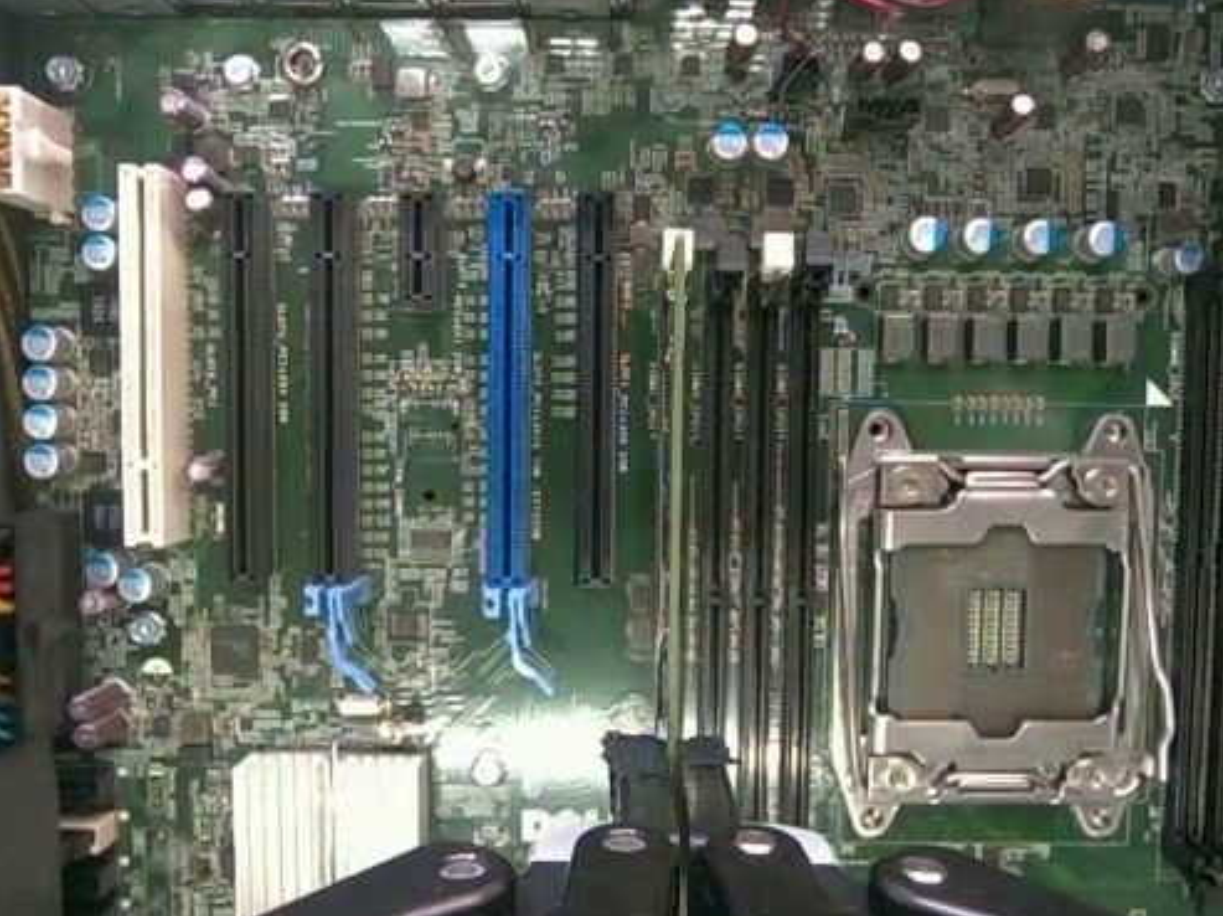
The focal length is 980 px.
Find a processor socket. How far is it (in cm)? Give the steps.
Location: (996, 634)
Edge pixels: (1002, 455), (1002, 800)
Span in pixels = 800 - 455 = 345 px
Actual span ≈ 8.2 cm
Distance = focal length · actual span / span in pixels = 980 · 8.2 / 345 = 23.3 cm
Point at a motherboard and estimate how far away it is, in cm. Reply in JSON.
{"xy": [742, 376], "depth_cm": 23.0}
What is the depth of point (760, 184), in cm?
22.9
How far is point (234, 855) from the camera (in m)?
0.238
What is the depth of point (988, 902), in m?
0.095
